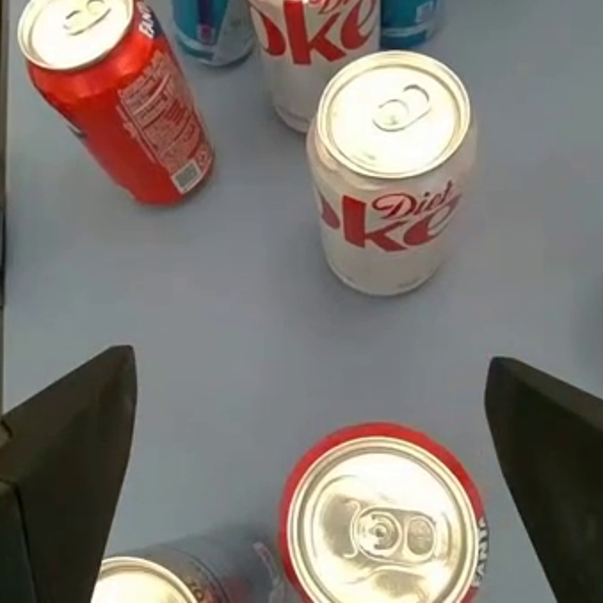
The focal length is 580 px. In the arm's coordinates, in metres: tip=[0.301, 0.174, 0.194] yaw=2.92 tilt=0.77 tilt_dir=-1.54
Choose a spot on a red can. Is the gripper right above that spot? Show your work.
Red can: pixel (381, 523)
Going straight down, the gripper lands at: (358, 434)
Error right in the image ~ 0.006 m
Error up in the image ~ -0.025 m
Image right, in the arm's axes = (cos(yaw), sin(yaw)) = (cos(2.92), sin(2.92)) = (-0.976, 0.220)
Image up, in the arm's axes = (-sin(yaw), cos(yaw)) = (-0.220, -0.976)
Move = error right * image right + error up * image up = 0.006 * (-0.976, 0.220) + (-0.025) * (-0.220, -0.976) = (0.000, 0.026) m
Goal = tip + move = (0.301, 0.174) + (0.000, 0.026) = (0.301, 0.200) m
Distance to move = sqrt(0.000**2 + 0.026**2) = 0.026 m
Lined up (within 0.02 m)? 0.026 >= 0.02, so no
